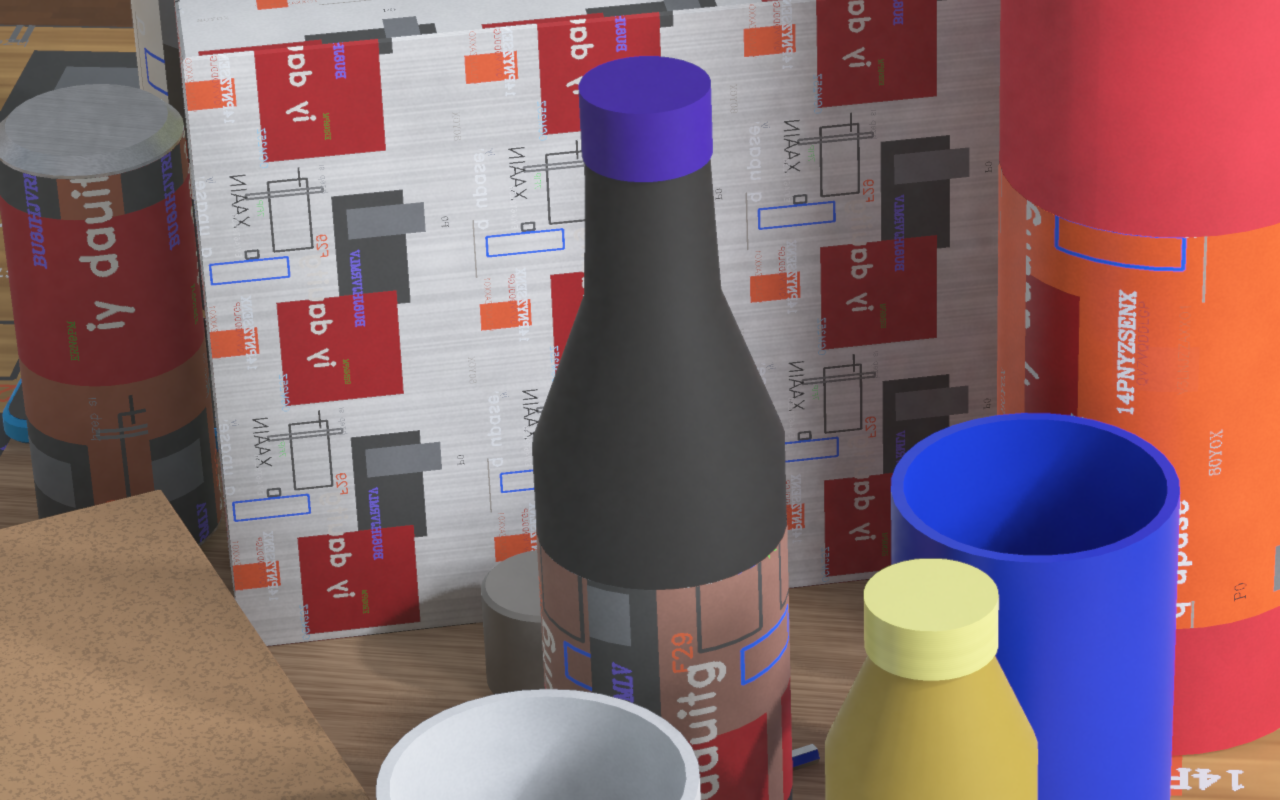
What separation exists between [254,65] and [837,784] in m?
0.263

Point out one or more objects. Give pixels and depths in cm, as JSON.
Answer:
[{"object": "bottle", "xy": [664, 452], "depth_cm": 97.4}]

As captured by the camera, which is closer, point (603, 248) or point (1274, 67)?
point (603, 248)

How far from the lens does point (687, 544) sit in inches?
38.67

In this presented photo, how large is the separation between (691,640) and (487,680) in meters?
0.174

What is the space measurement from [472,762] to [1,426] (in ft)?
1.162

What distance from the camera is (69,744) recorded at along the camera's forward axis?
3.427 ft

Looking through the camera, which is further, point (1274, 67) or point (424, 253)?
point (424, 253)

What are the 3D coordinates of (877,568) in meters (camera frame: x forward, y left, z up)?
(1.200, -0.067, -0.048)

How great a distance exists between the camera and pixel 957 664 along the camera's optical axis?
0.937 metres

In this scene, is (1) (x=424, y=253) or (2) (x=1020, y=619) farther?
(1) (x=424, y=253)

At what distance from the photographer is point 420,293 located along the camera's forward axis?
113.4cm

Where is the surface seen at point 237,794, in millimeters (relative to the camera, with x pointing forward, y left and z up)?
(1024, 97, -95)

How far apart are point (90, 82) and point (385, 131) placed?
419 millimetres

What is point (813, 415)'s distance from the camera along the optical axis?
3.844 ft

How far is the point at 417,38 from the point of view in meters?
1.098

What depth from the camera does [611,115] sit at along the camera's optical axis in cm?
94.5

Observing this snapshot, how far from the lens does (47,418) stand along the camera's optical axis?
1.196 meters
